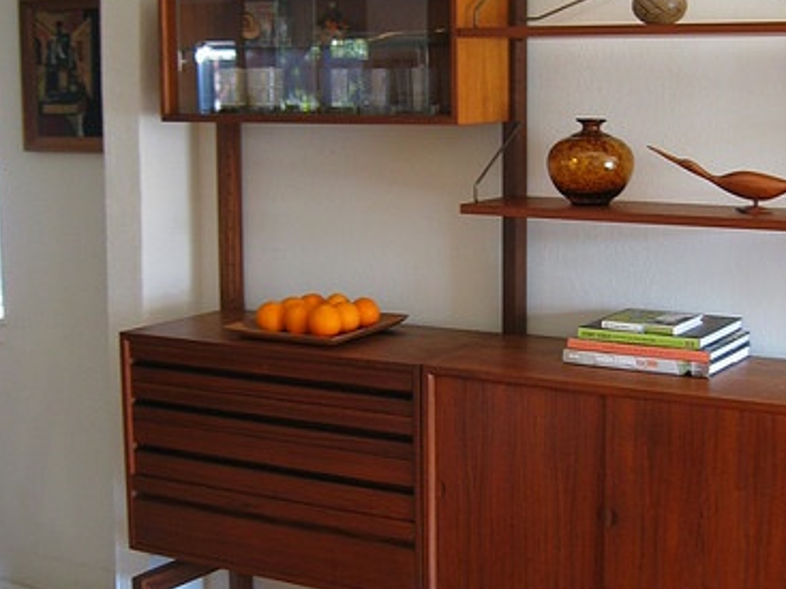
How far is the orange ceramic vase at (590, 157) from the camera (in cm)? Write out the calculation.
Edge pixels: (590, 117), (590, 207)
Actual span ≈ 18.5 cm
Apparent span = 207 − 117 = 90 px
Focal length ≈ 1410 px
Depth = focal length × actual span ÷ apparent span = 1410 × 18.5 ÷ 90 = 289.8 cm
